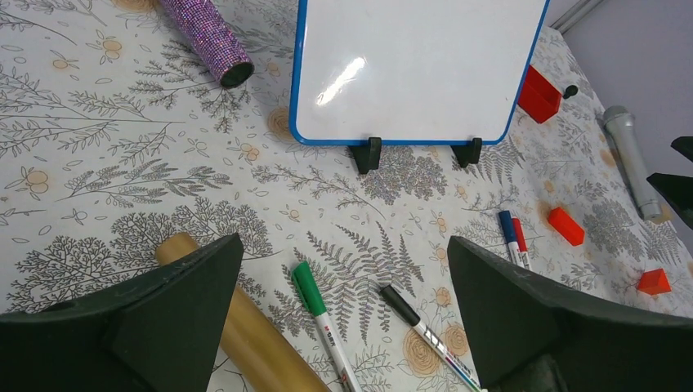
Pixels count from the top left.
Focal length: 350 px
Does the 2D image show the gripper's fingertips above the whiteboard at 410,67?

No.

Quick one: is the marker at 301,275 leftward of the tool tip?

yes

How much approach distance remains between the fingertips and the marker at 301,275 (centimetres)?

Looks like 4.7 cm.

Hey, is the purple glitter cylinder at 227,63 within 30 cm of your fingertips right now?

yes

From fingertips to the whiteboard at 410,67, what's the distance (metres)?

About 0.243 m from the whiteboard at 410,67.

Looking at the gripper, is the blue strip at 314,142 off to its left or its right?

I'm going with left.

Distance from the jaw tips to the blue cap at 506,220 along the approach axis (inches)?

Approx. 6.5 in.

